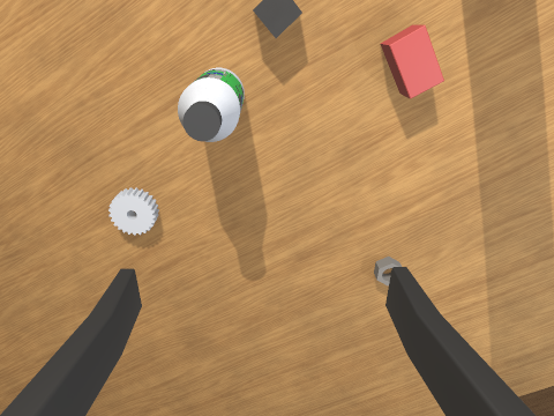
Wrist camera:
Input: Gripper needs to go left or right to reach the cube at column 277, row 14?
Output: right
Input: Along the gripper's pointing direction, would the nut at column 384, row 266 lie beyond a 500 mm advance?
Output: no
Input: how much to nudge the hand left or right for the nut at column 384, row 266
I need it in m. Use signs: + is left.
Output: -0.166
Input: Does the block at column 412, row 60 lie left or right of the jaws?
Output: right
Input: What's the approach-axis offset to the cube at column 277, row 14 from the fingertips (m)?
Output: 0.288
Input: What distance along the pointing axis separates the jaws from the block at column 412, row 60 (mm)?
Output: 285
